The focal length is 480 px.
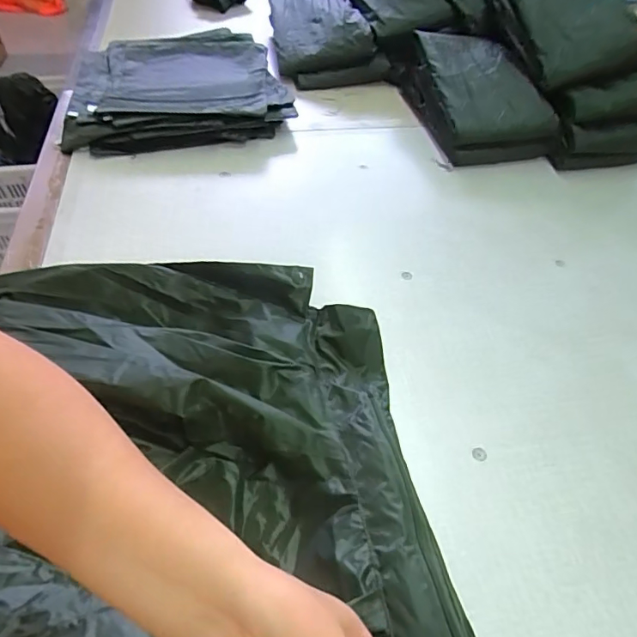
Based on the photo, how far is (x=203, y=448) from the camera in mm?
451

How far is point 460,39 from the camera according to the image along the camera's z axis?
903mm

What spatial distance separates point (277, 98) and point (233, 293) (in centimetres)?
43.6

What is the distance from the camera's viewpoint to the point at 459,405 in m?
0.508

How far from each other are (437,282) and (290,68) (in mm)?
574

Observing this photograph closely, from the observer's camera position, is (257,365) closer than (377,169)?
Yes

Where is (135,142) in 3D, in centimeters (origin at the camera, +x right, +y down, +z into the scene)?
(-28.7, -27.5, 74.9)

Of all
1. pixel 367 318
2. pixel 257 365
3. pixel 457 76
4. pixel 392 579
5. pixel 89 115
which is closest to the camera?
pixel 392 579

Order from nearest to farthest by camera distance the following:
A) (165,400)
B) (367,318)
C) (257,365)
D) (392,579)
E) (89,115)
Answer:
(392,579) → (165,400) → (257,365) → (367,318) → (89,115)

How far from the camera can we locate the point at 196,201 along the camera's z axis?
72.5 centimetres

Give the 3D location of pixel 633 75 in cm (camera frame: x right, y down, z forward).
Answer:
(51.6, -39.7, 78.4)

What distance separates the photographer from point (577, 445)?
1.600 feet

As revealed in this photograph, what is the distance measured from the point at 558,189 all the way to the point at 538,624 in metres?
0.626

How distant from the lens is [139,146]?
2.472 feet

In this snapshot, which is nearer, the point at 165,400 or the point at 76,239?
the point at 165,400

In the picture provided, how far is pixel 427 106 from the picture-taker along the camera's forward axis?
32.79 inches

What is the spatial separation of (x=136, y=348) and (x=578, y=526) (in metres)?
0.449

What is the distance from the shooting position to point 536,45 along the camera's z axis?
82.5 centimetres

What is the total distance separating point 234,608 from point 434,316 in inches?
16.86

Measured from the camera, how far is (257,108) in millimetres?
797

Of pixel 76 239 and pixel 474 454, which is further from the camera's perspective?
pixel 76 239

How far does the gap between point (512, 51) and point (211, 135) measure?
21.90 inches

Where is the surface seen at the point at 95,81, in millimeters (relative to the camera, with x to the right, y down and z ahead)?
(-404, -429, 868)
